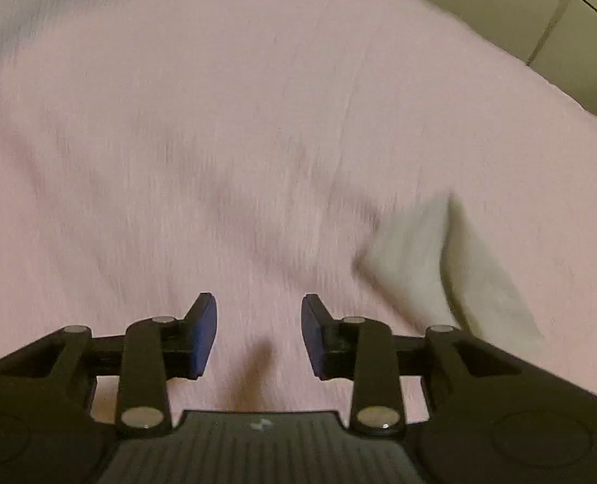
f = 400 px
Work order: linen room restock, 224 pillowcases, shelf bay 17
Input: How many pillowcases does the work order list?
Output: 224 pillowcases
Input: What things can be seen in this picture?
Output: Black gripper, folded pale cloth, pink cloth, and a pale tiled-looking area in the corner
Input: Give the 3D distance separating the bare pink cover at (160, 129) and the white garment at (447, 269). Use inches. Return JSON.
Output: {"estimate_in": 7.9}
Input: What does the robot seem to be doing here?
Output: It seems to be reaching down to handle or pick up a piece of cloth.
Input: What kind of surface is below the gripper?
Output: A soft pink cloth surface
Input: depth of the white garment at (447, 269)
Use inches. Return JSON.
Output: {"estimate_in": 9.6}
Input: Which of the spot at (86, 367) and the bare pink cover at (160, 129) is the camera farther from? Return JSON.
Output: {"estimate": "bare pink cover at (160, 129)"}
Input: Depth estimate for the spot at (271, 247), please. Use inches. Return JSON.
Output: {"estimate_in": 8.3}
